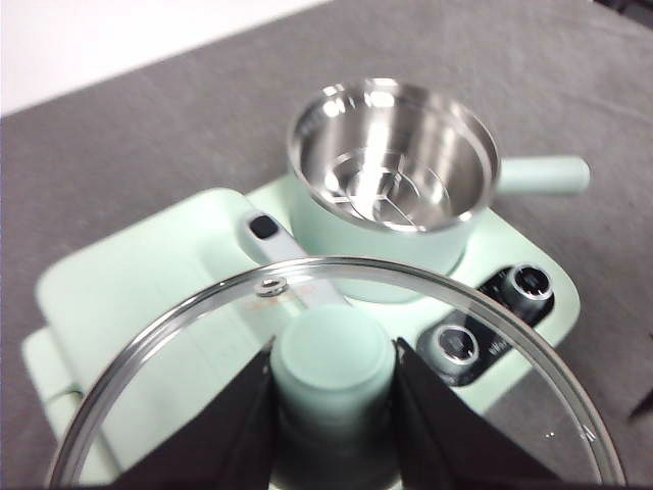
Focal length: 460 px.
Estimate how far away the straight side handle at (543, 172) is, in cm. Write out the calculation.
Real size ≈ 3.1 cm
Edges: (543, 156), (544, 194)
Size in the image = √((544 - 543)² + (194 - 156)²) = 38 px
Depth = focal length · real size / size in the image = 460 · 3.1 / 38 = 37.5 cm
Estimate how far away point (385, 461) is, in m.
0.111
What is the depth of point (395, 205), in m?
0.396
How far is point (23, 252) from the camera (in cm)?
43.7
